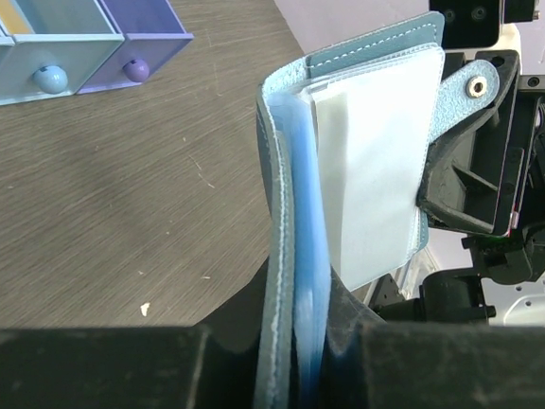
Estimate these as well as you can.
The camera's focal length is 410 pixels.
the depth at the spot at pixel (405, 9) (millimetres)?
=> I'd estimate 620 mm.
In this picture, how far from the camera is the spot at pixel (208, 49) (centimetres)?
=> It's about 49.2 cm away.
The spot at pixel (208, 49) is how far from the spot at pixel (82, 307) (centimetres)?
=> roughly 33.4 cm
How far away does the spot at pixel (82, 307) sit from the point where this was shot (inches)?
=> Looks like 10.9 in.
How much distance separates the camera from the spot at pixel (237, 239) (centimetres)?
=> Roughly 40.8 cm.
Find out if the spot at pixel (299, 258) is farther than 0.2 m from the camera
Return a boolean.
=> false
